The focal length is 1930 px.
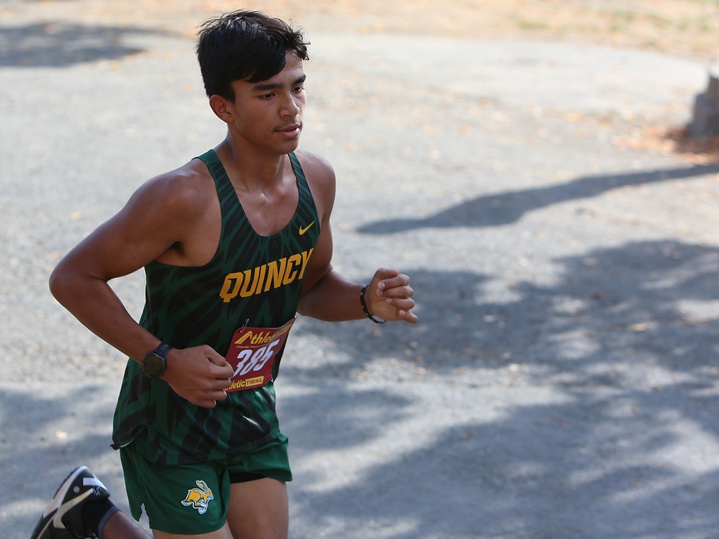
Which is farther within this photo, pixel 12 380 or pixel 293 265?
pixel 12 380

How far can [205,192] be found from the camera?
5.29 metres

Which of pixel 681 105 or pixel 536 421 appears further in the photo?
pixel 681 105

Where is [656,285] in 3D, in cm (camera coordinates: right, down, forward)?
(198, 10, 1283)

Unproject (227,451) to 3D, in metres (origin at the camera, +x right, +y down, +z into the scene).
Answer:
(-0.39, 0.54, 5.66)

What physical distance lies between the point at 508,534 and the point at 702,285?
18.2ft

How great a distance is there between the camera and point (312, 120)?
19966 mm

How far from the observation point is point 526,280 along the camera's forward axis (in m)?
12.8

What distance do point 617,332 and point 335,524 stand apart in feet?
13.3

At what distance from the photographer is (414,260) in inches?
522

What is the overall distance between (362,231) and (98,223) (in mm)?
1931

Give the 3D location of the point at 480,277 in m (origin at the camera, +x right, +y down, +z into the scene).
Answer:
(0.81, 0.05, 12.86)

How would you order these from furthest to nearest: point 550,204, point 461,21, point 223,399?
point 461,21, point 550,204, point 223,399

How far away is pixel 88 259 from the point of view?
202 inches

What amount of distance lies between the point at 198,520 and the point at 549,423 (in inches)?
166

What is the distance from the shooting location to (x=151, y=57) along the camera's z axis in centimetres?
2445

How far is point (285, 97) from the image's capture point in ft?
17.4

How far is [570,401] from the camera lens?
991cm

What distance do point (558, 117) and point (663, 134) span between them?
1284mm

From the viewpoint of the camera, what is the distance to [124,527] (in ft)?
20.6

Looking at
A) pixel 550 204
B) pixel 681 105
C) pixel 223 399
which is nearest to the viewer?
pixel 223 399

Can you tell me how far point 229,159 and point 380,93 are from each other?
17049mm

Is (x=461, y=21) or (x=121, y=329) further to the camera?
(x=461, y=21)
